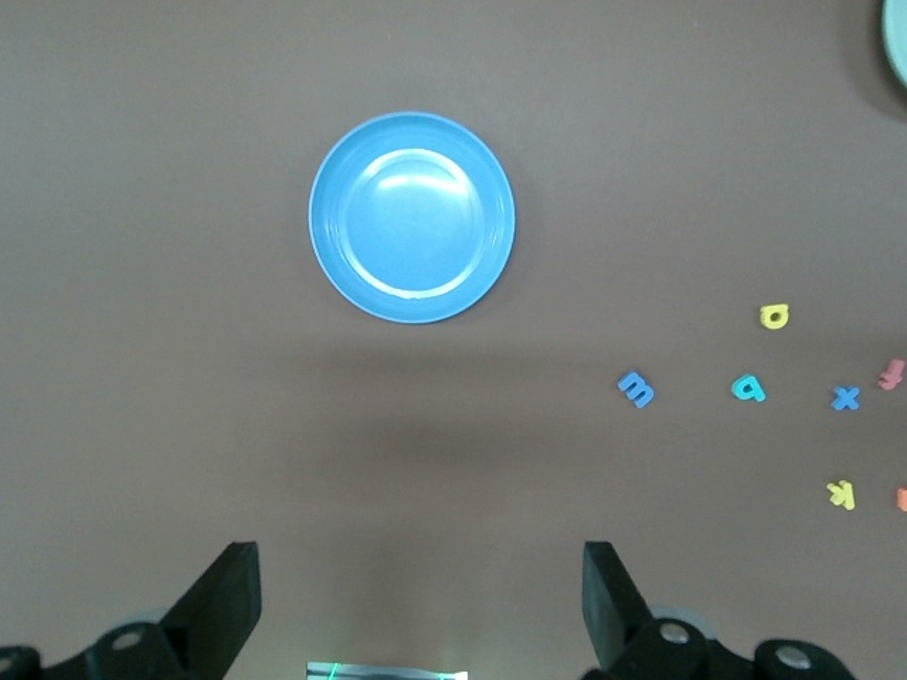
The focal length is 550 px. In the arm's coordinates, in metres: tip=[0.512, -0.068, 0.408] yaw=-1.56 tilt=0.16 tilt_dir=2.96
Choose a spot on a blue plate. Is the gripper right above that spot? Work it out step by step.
Blue plate: at (411, 204)
Spot straight below the gripper: (458, 313)
Offset right in the picture ≈ -0.045 m
Offset up in the picture ≈ 0.106 m
Picture right, in the arm's axes = (cos(yaw), sin(yaw)) = (cos(-1.56), sin(-1.56)) = (0.011, -1.000)
Picture up, in the arm's axes = (-sin(yaw), cos(yaw)) = (1.000, 0.011)
Move = offset right · picture right + offset up · picture up = -0.045 · (0.011, -1.000) + 0.106 · (1.000, 0.011) = (0.106, 0.046) m
Goal = tip + move = (0.512, -0.068) + (0.106, 0.046) = (0.618, -0.022) m
Length of the move = √(0.106² + 0.046²) = 0.116 m
Lined up (within 0.02 m)? 0.116 ≥ 0.02, so no
